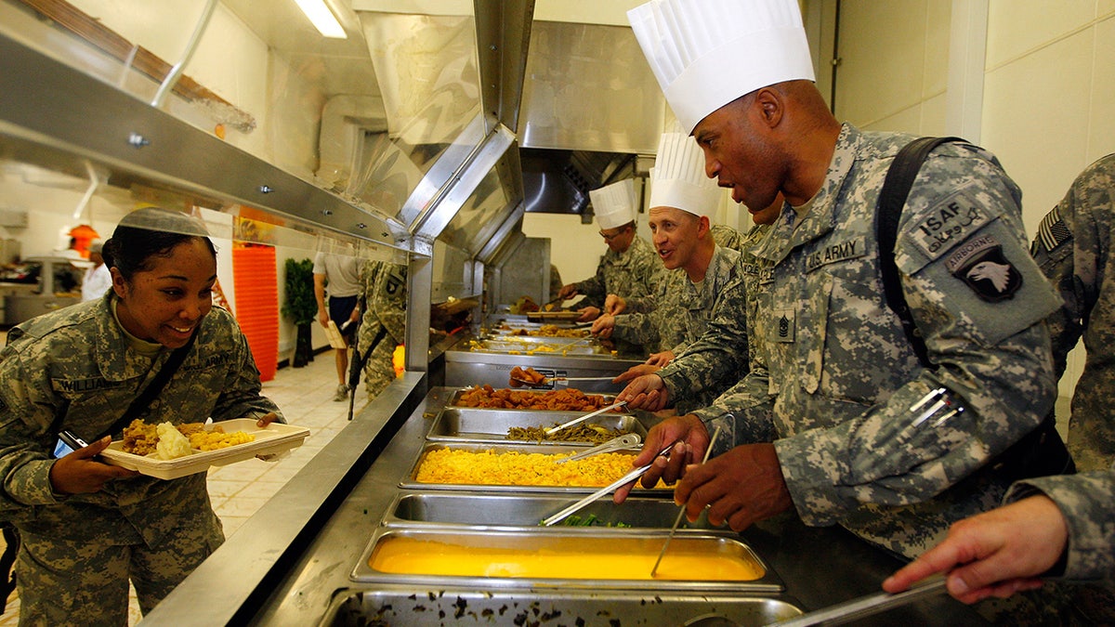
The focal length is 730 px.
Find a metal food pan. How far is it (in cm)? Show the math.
Position in the image: (548, 606)
Endpoints: (331, 606), (799, 609)
Size in the image = √((799 − 331)² + (609 − 606)²) = 468 px
Real size ≈ 51.0 cm
Depth = focal length × real size / size in the image = 730 × 51.0 / 468 = 79.6 cm
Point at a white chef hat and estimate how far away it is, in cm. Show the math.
Position in the image: (682, 177)
Endpoints: (662, 133), (709, 220)
Size in the image = √((709 − 662)² + (220 − 133)²) = 99 px
Real size ≈ 25.3 cm
Depth = focal length × real size / size in the image = 730 × 25.3 / 99 = 186.6 cm
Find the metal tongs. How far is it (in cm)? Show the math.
Position in the image: (606, 489)
Endpoints: (544, 526), (680, 441)
Size in the image = √((680 − 544)² + (526 − 441)²) = 160 px
Real size ≈ 20.8 cm
Depth = focal length × real size / size in the image = 730 × 20.8 / 160 = 94.9 cm
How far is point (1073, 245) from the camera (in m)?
1.017
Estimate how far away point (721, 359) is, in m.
1.482
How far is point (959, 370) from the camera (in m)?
0.727
